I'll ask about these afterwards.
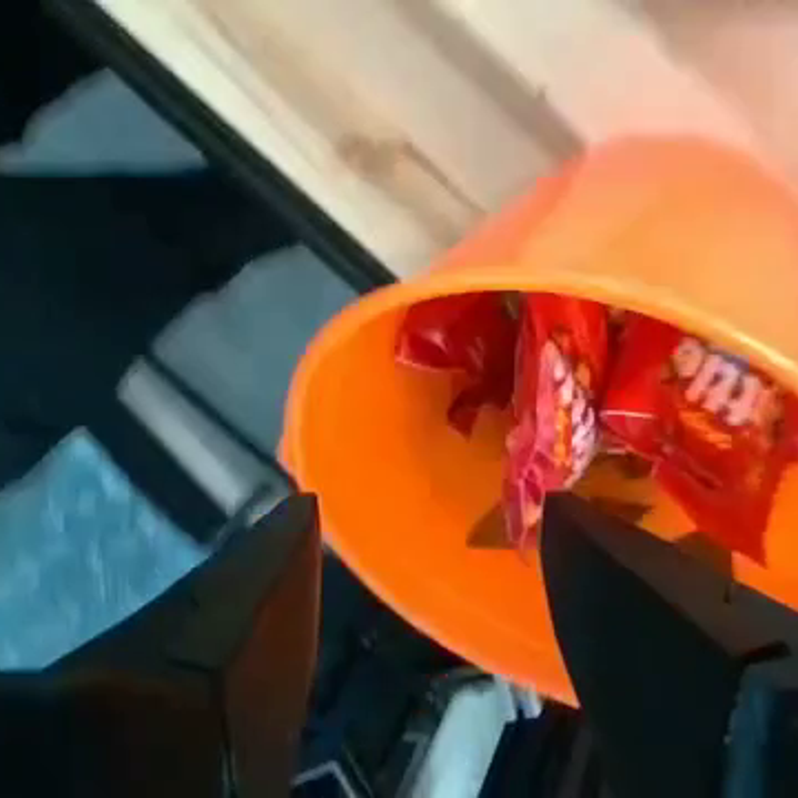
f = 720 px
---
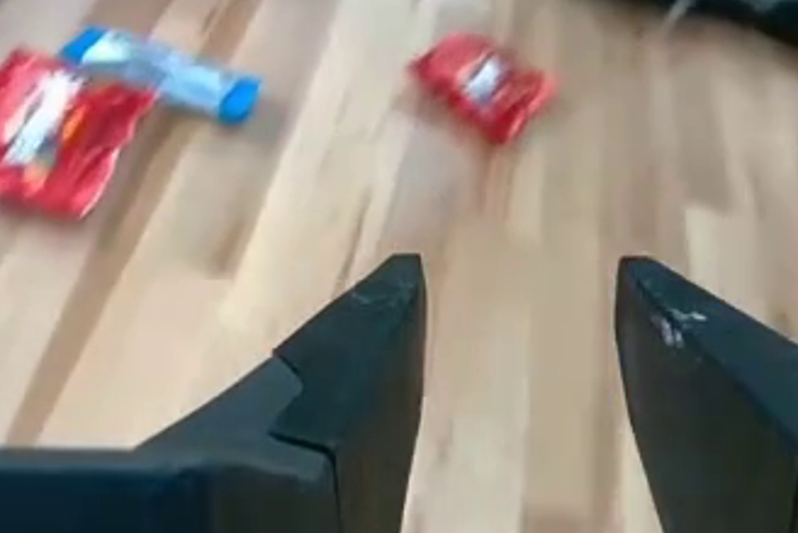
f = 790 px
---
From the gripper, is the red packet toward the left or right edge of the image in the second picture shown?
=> left
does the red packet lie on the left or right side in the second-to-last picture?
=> right
